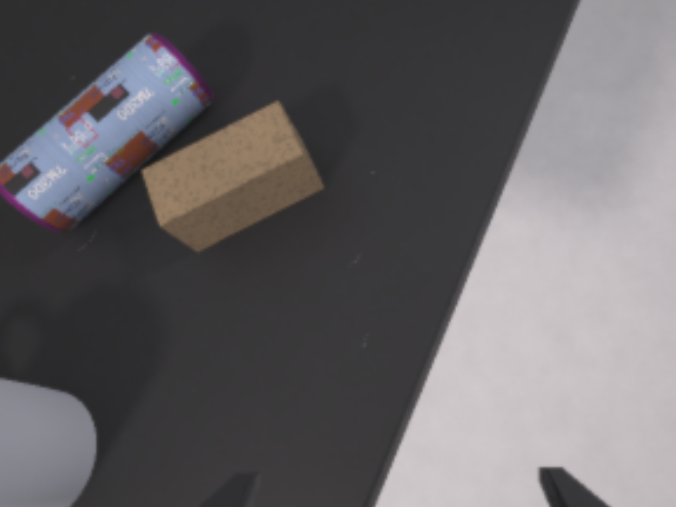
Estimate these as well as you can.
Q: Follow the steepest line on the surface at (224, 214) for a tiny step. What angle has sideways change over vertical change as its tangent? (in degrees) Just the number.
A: 0
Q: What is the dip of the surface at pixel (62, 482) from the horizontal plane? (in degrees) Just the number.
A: 86
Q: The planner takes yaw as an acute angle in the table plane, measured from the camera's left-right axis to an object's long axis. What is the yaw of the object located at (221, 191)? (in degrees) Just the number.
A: 23
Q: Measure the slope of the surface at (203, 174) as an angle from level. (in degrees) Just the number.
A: 0
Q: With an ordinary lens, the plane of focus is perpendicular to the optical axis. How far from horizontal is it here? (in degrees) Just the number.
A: 25
